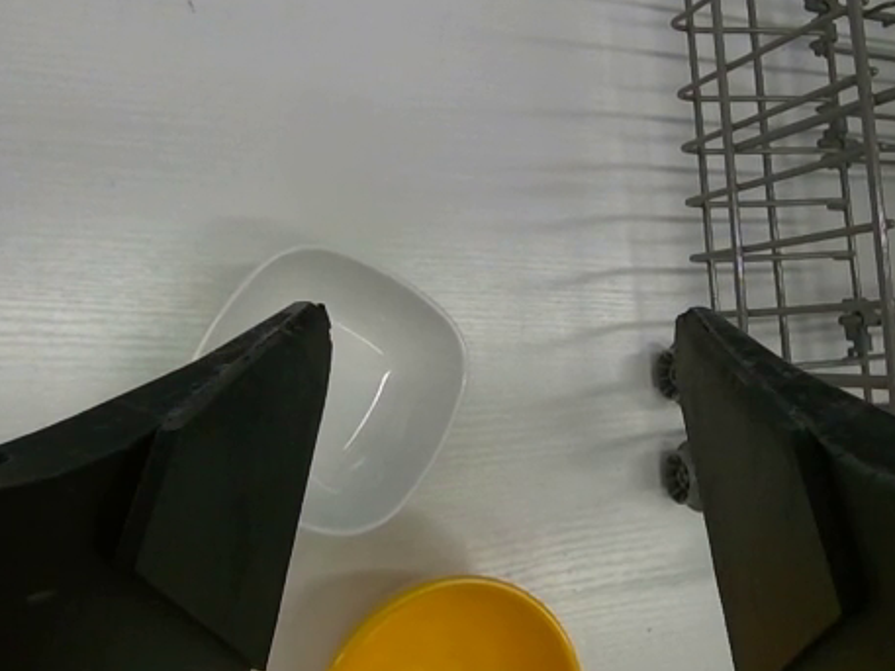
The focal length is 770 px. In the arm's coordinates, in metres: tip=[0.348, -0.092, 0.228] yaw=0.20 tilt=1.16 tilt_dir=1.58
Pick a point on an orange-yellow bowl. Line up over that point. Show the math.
Orange-yellow bowl: pixel (453, 634)
Spot straight below the gripper: (325, 370)
Gap right in the image ≈ 0.055 m
Gap up in the image ≈ -0.111 m
Image right, in the arm's axes = (cos(yaw), sin(yaw)) = (cos(0.20), sin(0.20)) = (0.980, 0.199)
Image up, in the arm's axes = (-sin(yaw), cos(yaw)) = (-0.199, 0.980)
Move = gap right × image right + gap up × image up = 0.055 × (0.980, 0.199) + (-0.111) × (-0.199, 0.980) = (0.076, -0.098) m
Goal = tip + move = (0.348, -0.092) + (0.076, -0.098) = (0.424, -0.190) m
Distance to move = √(0.076² + (-0.098)²) = 0.124 m
Lined up before moving (within 0.02 m)? 0.124 ≥ 0.02, so no
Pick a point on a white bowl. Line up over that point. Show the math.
White bowl: pixel (396, 380)
Spot straight below the gripper: (325, 370)
Gap right in the image ≈ 0.031 m
Gap up in the image ≈ -0.004 m
Image right, in the arm's axes = (cos(yaw), sin(yaw)) = (cos(0.20), sin(0.20)) = (0.980, 0.199)
Image up, in the arm's axes = (-sin(yaw), cos(yaw)) = (-0.199, 0.980)
Move = gap right × image right + gap up × image up = 0.031 × (0.980, 0.199) + (-0.004) × (-0.199, 0.980) = (0.031, 0.002) m
Goal = tip + move = (0.348, -0.092) + (0.031, 0.002) = (0.379, -0.090) m
Distance to move = √(0.031² + 0.002²) = 0.031 m
Lined up before moving (within 0.02 m)? 0.031 ≥ 0.02, so no
